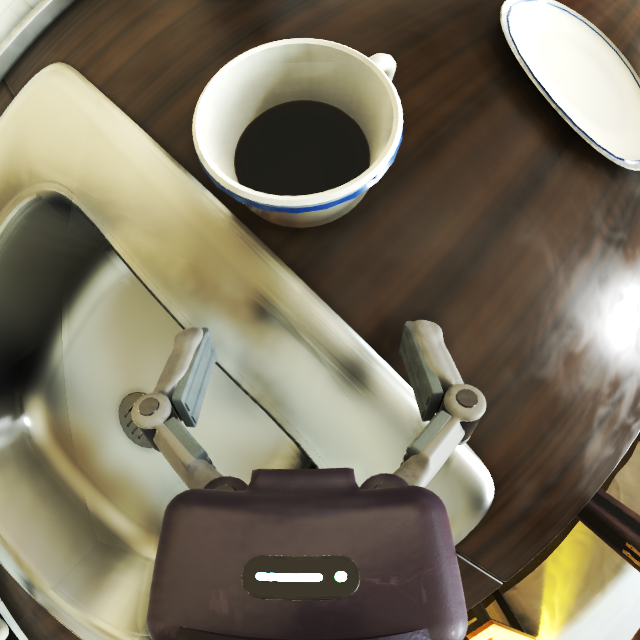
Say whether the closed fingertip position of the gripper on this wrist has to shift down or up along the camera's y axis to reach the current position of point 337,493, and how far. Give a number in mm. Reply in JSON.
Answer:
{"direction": "down", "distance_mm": 26}

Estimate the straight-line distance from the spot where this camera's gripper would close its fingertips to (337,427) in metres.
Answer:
0.055

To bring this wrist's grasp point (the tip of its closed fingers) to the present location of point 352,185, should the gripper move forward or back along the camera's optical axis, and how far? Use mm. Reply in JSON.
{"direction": "back", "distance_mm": 31}

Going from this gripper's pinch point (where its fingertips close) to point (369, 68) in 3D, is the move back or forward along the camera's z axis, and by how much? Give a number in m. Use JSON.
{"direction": "back", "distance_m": 0.032}

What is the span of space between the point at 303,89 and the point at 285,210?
68 mm

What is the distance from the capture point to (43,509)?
0.232m

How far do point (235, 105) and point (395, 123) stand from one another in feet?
0.206

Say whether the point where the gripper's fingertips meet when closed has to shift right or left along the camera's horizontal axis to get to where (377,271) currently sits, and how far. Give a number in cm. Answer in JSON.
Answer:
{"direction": "right", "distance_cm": 3.1}

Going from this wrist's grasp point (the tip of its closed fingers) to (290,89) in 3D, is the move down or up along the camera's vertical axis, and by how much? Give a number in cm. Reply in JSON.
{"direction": "up", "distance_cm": 10.3}

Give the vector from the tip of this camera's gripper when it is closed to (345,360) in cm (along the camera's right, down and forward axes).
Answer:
(1.6, 1.1, 2.6)

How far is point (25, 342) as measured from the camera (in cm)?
24.9

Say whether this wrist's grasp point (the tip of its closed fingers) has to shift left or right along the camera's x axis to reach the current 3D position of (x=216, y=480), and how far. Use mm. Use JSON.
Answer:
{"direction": "left", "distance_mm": 19}

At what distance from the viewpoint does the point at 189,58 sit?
14.2cm

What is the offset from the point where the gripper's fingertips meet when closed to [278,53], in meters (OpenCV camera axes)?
(-0.010, -0.103, -0.029)

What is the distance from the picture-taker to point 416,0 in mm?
139

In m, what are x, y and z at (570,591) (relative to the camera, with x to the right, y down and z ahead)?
(0.926, 1.003, 0.652)

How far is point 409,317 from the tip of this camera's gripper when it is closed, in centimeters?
5.6

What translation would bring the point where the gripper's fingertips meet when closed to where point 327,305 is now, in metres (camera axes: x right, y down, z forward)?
(0.008, -0.014, 0.029)

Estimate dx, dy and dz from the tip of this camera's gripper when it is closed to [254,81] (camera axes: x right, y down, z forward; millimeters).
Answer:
(-20, -98, -19)

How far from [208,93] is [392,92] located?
0.061 m
